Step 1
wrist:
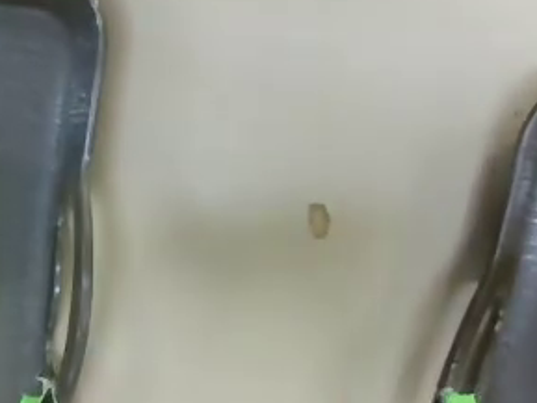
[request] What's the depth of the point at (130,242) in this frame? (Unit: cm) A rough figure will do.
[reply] 31
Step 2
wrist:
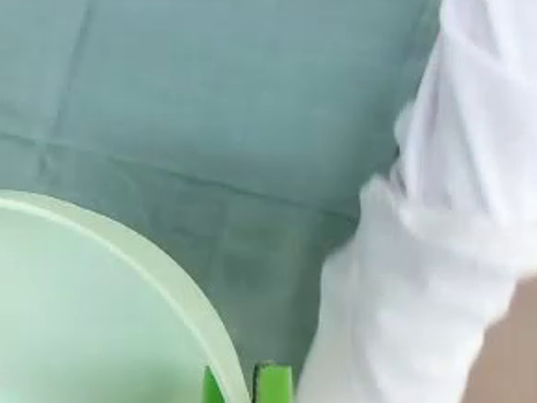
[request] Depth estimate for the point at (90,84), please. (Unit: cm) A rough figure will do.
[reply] 38
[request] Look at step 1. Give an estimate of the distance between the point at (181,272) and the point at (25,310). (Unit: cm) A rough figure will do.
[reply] 8
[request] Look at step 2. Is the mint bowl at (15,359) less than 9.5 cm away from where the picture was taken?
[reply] no
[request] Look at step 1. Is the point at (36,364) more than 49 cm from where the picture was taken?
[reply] no
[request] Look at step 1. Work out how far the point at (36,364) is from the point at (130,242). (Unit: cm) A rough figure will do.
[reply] 8
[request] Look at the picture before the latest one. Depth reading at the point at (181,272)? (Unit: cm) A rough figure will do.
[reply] 31
